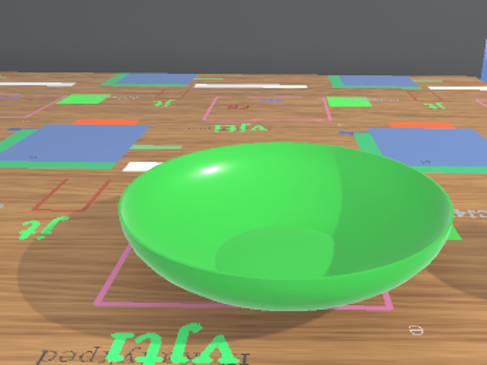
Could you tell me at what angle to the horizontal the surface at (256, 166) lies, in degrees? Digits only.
55
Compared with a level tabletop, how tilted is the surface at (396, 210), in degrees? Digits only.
40
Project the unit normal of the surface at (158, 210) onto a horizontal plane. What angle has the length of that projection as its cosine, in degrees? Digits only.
46
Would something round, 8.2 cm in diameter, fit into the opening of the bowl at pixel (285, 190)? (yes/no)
yes
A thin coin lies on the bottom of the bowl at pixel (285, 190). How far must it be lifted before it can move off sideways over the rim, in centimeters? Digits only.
4.3
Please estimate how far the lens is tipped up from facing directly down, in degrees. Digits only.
68
